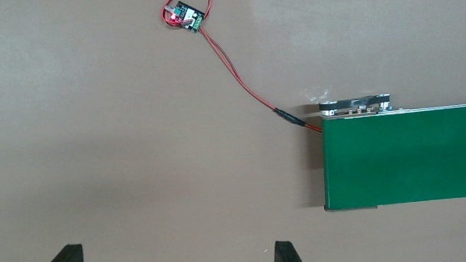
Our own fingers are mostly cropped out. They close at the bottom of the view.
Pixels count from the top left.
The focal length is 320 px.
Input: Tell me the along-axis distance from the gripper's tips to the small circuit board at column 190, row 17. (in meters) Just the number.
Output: 0.389
